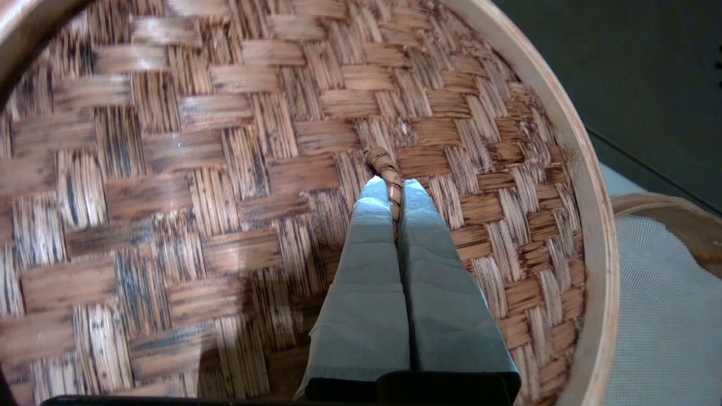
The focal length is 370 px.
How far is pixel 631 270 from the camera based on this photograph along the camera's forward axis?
11.78 inches

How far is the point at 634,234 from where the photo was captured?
0.301 metres

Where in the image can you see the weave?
(225, 169)

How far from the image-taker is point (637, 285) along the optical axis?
0.983ft

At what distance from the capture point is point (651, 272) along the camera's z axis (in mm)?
303

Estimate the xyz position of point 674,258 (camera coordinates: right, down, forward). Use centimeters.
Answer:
(26.7, 4.2, 31.0)

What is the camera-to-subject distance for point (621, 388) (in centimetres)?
28.9

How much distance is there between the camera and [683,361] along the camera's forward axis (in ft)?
1.003

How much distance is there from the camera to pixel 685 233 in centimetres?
30.2

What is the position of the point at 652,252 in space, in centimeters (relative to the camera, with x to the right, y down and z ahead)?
(24.3, 3.6, 30.4)

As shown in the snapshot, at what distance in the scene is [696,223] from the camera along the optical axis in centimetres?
28.6
